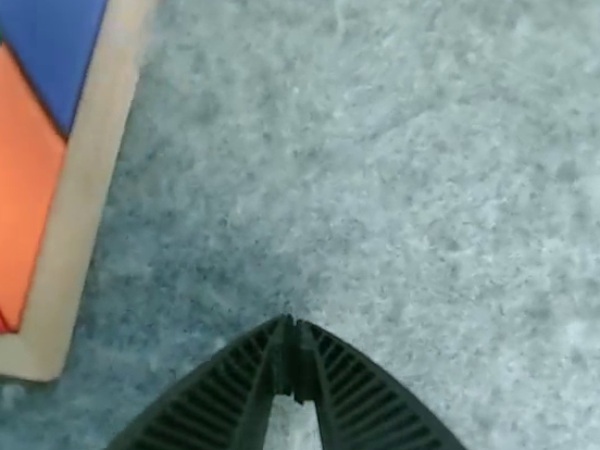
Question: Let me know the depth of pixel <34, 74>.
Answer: Approximately 5.4 in.

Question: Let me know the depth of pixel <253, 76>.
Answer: Approximately 5.6 in.

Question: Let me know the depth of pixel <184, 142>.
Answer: Approximately 5.5 in.

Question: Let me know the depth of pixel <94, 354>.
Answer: Approximately 5.2 in.

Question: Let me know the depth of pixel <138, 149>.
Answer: Approximately 5.5 in.

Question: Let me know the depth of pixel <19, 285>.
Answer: Approximately 5.0 in.

